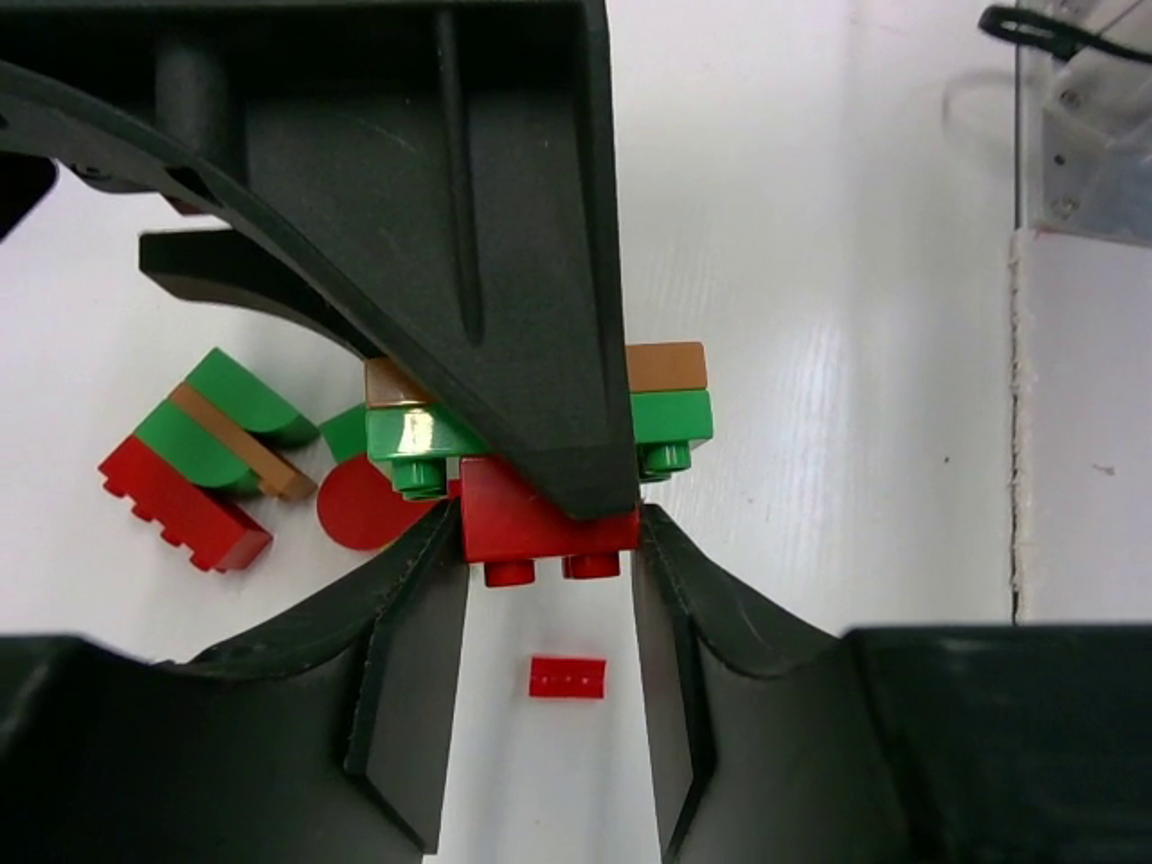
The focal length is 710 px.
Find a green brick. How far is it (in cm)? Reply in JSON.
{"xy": [218, 377], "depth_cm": 29.0}
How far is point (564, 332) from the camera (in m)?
0.114
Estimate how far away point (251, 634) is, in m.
0.082
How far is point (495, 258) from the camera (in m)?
0.114
